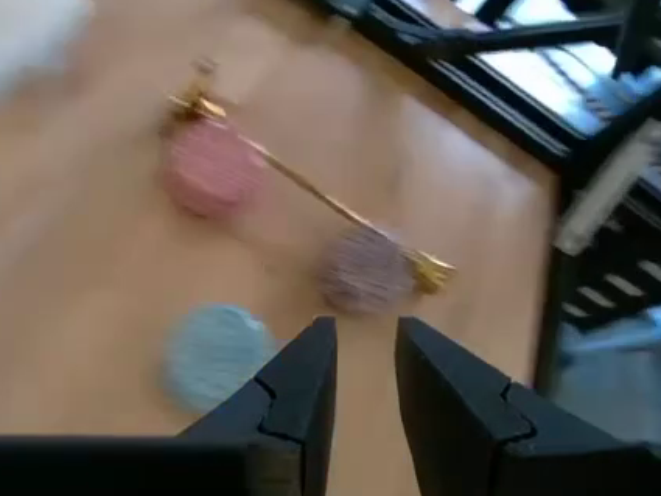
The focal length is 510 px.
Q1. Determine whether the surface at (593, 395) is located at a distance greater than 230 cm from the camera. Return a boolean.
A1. False

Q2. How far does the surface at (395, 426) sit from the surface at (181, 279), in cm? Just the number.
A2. 18.0

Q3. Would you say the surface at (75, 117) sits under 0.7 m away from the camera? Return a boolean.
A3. True

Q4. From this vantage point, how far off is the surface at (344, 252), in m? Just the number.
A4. 0.353

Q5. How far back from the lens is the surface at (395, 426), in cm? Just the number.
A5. 35.4

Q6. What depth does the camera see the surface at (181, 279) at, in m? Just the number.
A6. 0.332

